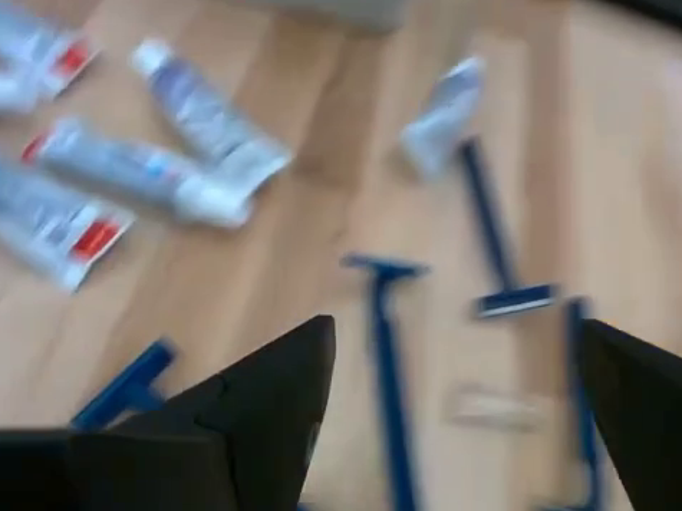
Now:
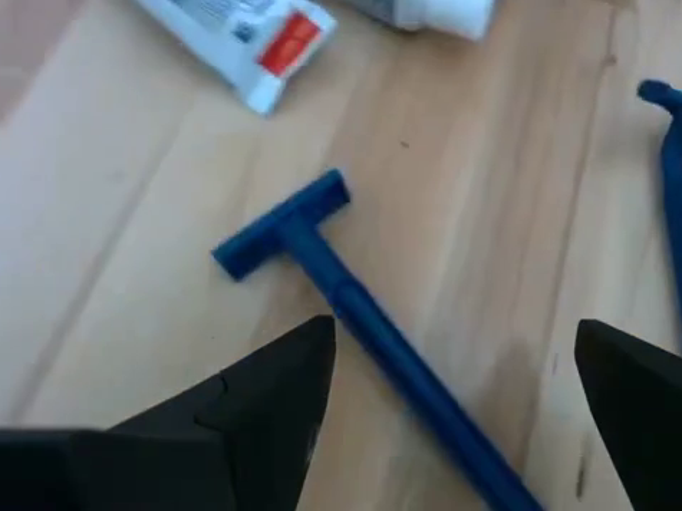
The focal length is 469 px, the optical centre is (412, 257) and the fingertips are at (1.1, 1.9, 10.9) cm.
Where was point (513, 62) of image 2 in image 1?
[271, 238]
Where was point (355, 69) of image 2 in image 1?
[148, 251]
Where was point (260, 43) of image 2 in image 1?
[69, 243]
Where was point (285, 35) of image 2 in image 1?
[91, 234]
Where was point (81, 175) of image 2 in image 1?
out of view
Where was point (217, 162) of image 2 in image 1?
[28, 331]
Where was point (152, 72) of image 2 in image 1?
out of view
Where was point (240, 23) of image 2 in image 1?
[53, 230]
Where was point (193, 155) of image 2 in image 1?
[6, 328]
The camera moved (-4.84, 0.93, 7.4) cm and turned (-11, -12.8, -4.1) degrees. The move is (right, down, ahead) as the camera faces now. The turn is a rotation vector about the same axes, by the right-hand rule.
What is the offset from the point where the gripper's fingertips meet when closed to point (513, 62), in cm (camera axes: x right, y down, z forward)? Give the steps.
Match in image 1: (271, 238)
Lens distortion: small
With the camera's turn undone = (271, 238) rotated by (11, 12.8, 4.1) degrees = (383, 142)
Parallax in x = 383 − 513 = -130 px
Pixels from centre = 383 − 412 = -29 px
Depth = (focal length × move right − pixels from centre × move ahead) / parallax = (469 × (-4.84) − (-29) × 7.4) / (-130) = (-2269.96 − (-214.6)) / (-130) = -2055.36 / (-130) = 15.8 cm
Right of the camera = (x − centre x) × depth / focal length = (513 − 412) × 15.8 / 469 = 3.4 cm
Down from the camera = (y − centre y) × depth / focal length = (62 − 257) × 15.8 / 469 = -6.6 cm
Offset = (right, down, depth) − fingertips = (3.4, -6.6, 15.8) − (1.1, 1.9, 10.9) = (2.3, -8.5, 4.9) cm
Between the fingers? no
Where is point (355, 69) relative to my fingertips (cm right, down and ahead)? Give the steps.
Match in image 1: (148, 251)
Lens distortion: small
With the camera's turn undone = (148, 251) rotated by (11, 12.8, 4.1) degrees = (272, 150)
Parallax in x = 272 − 355 = -83 px
Pixels from centre = 272 − 412 = -140 px
Depth = (focal length × move right − pixels from centre × move ahead) / parallax = (469 × (-4.84) − (-140) × 7.4) / (-83) = (-2269.96 − (-1036)) / (-83) = -1233.96 / (-83) = 14.9 cm
Right of the camera = (x − centre x) × depth / focal length = (355 − 412) × 14.9 / 469 = -1.8 cm
Down from the camera = (y − centre y) × depth / focal length = (69 − 257) × 14.9 / 469 = -6.0 cm
Offset = (right, down, depth) − fingertips = (-1.8, -6.0, 14.9) − (1.1, 1.9, 10.9) = (-2.9, -7.9, 4.0) cm
Between the fingers? no
